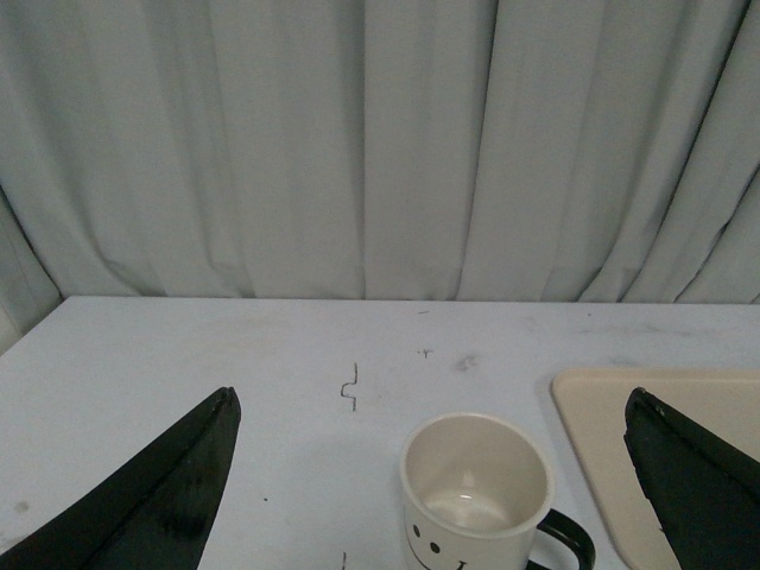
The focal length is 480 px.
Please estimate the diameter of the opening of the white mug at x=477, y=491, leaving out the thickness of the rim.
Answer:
0.087m
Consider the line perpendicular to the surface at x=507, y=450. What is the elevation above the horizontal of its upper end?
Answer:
3°
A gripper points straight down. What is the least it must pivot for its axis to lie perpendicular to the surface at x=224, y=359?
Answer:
0°
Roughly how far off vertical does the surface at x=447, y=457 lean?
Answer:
2°
